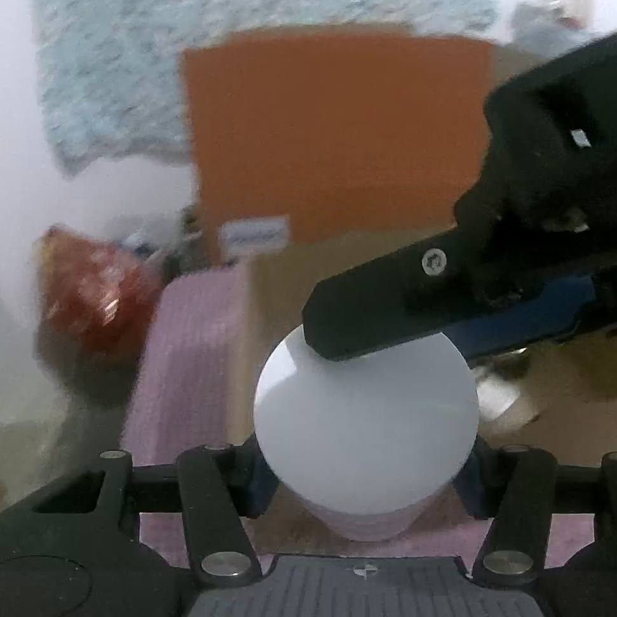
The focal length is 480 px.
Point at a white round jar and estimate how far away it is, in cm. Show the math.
Location: (366, 423)
Edge pixels: (254, 429), (474, 442)
Size in the image = √((474 - 254)² + (442 - 429)²) = 220 px
Actual size ≈ 4.7 cm
Depth = focal length × actual size / size in the image = 480 × 4.7 / 220 = 10.3 cm
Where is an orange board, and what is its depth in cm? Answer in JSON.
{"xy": [335, 143], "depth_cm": 60.5}
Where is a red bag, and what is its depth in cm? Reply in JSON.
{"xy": [93, 296], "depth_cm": 85.6}
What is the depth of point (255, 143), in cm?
58.5
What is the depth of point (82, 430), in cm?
91.0
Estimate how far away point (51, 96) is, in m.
0.986
